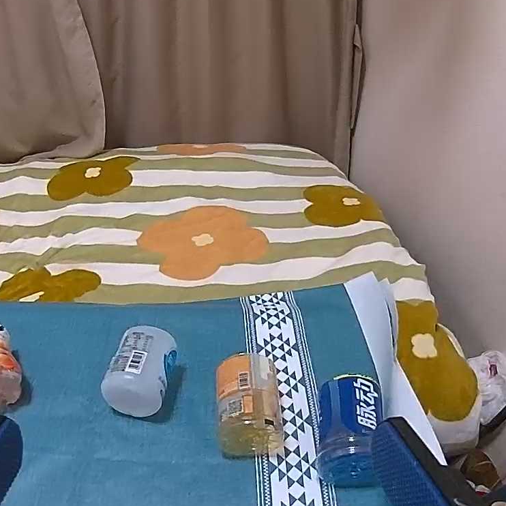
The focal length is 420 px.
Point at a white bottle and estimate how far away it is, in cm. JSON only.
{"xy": [136, 380], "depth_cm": 37.6}
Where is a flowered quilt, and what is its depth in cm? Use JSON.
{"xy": [166, 224], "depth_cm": 101.0}
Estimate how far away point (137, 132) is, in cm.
147.0
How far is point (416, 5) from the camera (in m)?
0.821
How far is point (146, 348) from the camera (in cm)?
40.1
